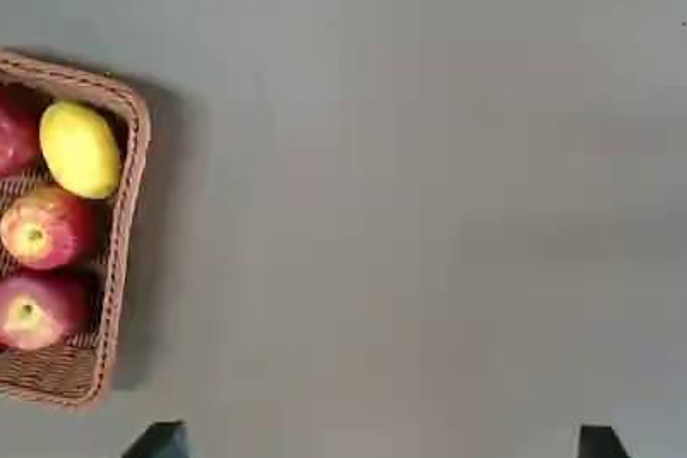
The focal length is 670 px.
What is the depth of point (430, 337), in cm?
64.6
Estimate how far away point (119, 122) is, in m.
0.59
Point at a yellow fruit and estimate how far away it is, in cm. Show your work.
Location: (79, 144)
Edges: (56, 102), (104, 197)
Size in the image = √((104 − 56)² + (197 − 102)²) = 106 px
Real size ≈ 8.8 cm
Distance = focal length × real size / size in the image = 670 × 8.8 / 106 = 55.6 cm
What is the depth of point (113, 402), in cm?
66.0
